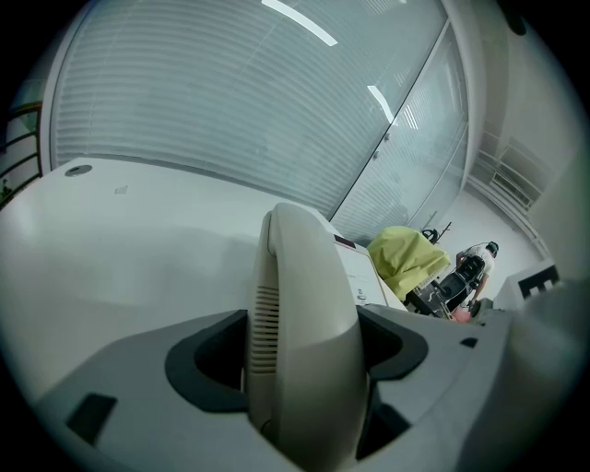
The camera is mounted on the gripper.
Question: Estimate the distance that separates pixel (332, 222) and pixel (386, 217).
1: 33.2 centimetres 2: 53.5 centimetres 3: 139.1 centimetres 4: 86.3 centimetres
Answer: 2

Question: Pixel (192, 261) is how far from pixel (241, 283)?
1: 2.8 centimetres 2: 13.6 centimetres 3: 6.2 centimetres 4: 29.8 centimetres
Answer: 3

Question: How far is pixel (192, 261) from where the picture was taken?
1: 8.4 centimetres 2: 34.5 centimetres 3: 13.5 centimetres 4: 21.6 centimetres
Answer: 3

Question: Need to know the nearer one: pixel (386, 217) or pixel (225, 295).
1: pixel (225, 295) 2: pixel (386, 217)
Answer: 1

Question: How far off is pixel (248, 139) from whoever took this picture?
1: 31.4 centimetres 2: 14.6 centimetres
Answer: 1

